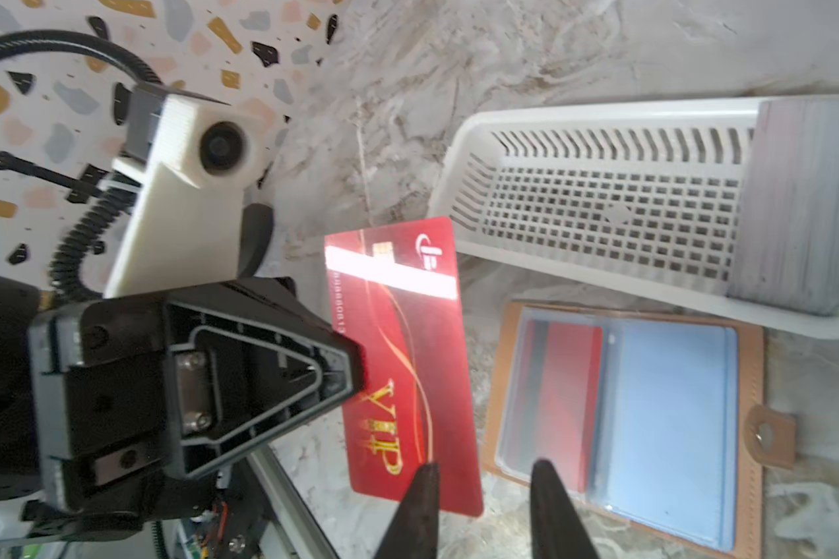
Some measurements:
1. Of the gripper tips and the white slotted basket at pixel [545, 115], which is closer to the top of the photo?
the white slotted basket at pixel [545, 115]
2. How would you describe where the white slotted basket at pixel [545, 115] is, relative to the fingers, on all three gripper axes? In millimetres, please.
right 41 mm, up 17 mm, forward 254 mm
